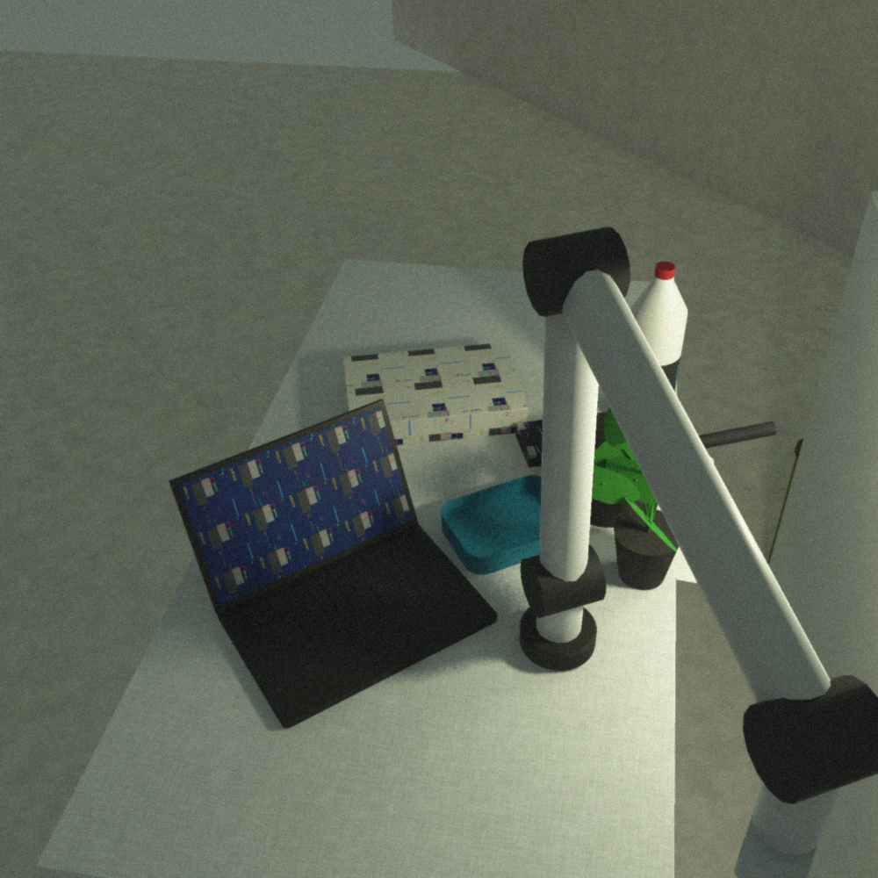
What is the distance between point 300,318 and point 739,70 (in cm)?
208.3

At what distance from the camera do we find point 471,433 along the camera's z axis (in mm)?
1723

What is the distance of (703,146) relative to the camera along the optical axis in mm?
4465

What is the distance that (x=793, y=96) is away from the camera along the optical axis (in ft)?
13.078

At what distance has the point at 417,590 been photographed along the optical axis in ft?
4.748

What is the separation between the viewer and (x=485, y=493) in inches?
62.22

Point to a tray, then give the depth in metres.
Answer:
(495,525), 1.560 metres

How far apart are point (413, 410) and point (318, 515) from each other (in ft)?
1.028

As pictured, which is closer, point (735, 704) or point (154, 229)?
point (735, 704)

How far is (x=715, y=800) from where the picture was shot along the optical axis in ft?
7.311

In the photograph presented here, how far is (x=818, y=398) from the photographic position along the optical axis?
2194 millimetres

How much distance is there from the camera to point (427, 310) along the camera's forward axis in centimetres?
204.6

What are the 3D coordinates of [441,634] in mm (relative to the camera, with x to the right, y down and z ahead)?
(3, 268, 1386)

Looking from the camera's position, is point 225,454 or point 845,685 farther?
point 225,454

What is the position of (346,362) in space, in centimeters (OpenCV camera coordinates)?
(-16.7, -13.8, 182.0)

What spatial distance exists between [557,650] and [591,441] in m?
0.329

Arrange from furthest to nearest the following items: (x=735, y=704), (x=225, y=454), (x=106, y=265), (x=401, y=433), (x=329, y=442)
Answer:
(x=106, y=265) > (x=225, y=454) > (x=735, y=704) > (x=401, y=433) > (x=329, y=442)

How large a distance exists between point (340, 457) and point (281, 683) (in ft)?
1.100
